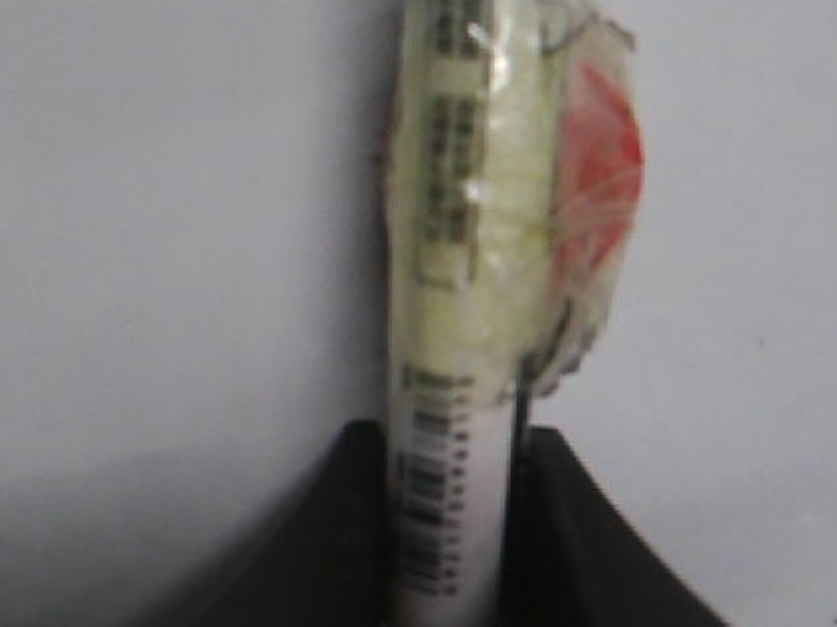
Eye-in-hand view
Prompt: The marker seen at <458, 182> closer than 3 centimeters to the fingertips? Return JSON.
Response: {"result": false}

